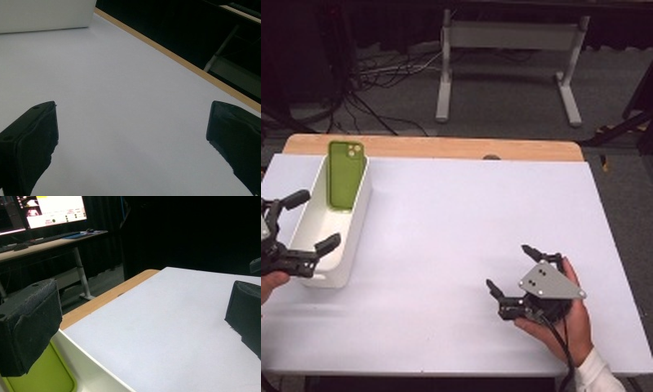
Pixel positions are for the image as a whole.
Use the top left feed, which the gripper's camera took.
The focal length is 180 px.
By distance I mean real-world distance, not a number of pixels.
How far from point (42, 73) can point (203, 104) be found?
273 mm

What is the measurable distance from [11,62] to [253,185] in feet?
0.947

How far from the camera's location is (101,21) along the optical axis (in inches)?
18.95

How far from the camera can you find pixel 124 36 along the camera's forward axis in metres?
0.454

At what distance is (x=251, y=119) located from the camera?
78 mm

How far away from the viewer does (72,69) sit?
0.276 m

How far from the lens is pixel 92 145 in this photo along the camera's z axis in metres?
0.189

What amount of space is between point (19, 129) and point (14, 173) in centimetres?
1.5

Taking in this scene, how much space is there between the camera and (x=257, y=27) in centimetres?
92.9

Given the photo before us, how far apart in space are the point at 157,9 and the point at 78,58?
1.350 meters

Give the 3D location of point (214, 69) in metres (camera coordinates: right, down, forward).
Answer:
(0.756, -0.264, 1.674)

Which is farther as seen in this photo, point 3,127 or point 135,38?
point 135,38

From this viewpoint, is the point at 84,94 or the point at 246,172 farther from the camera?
the point at 84,94

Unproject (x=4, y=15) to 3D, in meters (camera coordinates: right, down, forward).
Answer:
(-0.201, -0.131, 0.265)

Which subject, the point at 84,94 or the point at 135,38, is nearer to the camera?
the point at 84,94

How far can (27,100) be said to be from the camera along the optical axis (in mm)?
202

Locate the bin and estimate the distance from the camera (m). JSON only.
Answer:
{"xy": [17, 15], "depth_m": 0.280}

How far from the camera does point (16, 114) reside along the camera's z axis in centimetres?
18.2
